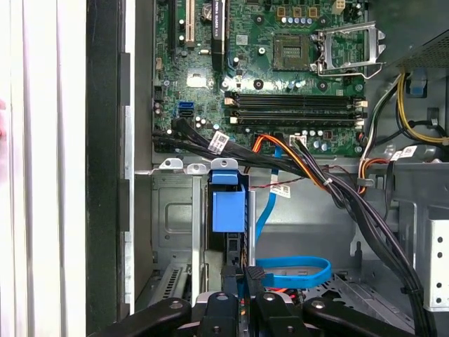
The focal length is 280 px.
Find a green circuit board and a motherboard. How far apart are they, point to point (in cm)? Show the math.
Green circuit board: pixel (275, 57), depth ≈ 32.1 cm
Motherboard: pixel (236, 71), depth ≈ 32.2 cm
Gap in the image plane ≈ 4.8 cm
Depth gap = 32.2 - 32.1 = 0.1 cm
Straight-line distance = sqrt(gap in the image plane^2 + depth gap^2) = sqrt(4.8^2 + 0.1^2) = 4.8 cm
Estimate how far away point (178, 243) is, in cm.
33.3
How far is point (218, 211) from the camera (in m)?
0.182
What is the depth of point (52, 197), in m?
0.338
